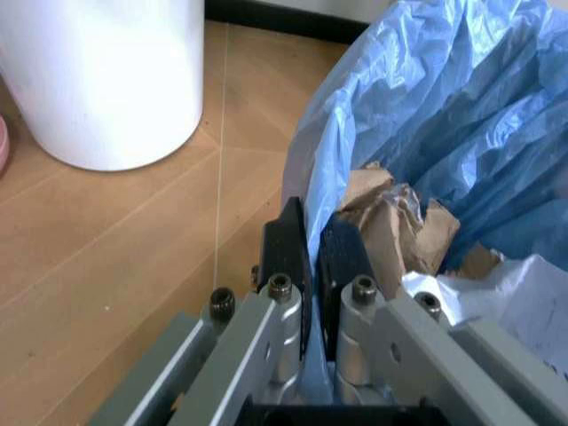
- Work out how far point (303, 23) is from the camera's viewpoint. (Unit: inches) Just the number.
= 35.7
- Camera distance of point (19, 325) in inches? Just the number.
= 15.0
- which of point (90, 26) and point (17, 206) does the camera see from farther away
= point (17, 206)
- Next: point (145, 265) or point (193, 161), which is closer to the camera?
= point (145, 265)
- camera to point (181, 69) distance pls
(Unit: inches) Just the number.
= 19.7
